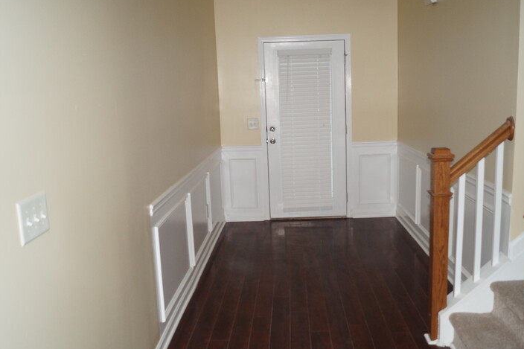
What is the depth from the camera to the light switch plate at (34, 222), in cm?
140.6
